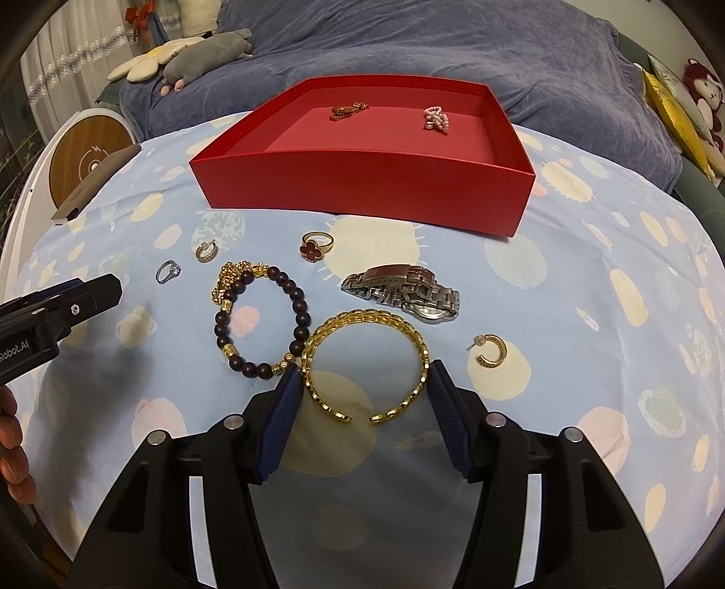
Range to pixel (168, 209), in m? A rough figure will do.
Looks like 0.22 metres.
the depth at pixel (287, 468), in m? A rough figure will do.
Approximately 0.10 metres.
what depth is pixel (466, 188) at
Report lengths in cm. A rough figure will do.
That's 14 centimetres.
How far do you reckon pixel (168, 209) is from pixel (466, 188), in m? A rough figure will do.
Best guess: 0.26 metres.
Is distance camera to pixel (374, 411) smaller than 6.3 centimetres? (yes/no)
no
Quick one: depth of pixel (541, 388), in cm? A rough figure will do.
About 11 centimetres from the camera.
